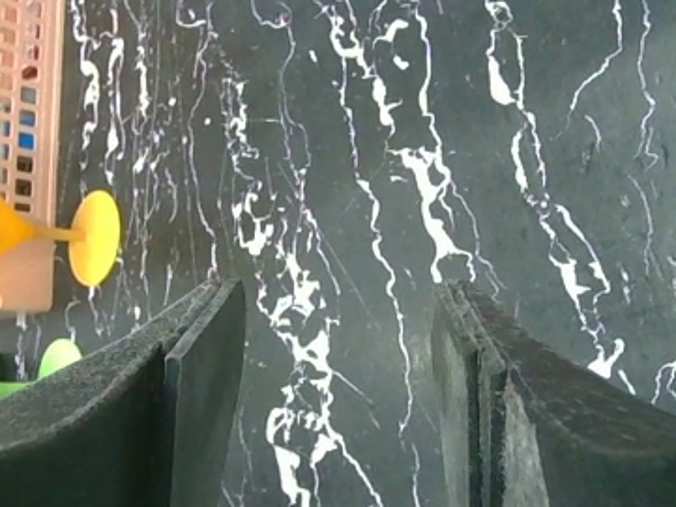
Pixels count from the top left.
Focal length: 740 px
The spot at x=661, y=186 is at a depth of twenty-nine centimetres.
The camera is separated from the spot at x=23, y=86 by sixty-three centimetres.
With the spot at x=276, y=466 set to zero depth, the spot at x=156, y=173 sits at eleven centimetres.
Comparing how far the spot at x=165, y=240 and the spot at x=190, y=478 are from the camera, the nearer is the spot at x=190, y=478.
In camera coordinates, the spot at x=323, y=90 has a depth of forty-three centimetres.
